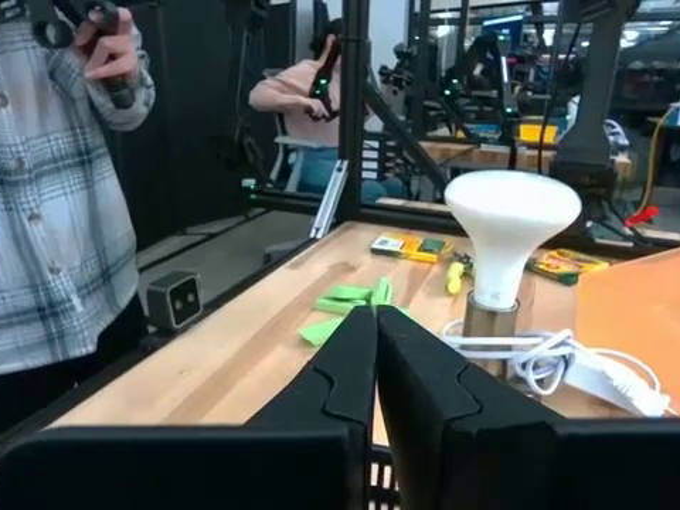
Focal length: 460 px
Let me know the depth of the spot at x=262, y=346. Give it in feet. roughly 1.4 feet
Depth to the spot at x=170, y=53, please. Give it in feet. roughly 9.0 feet
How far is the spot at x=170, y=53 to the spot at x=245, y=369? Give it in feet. roughly 9.4 feet
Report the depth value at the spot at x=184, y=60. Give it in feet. roughly 9.3 feet
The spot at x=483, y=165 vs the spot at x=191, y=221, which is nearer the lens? the spot at x=483, y=165
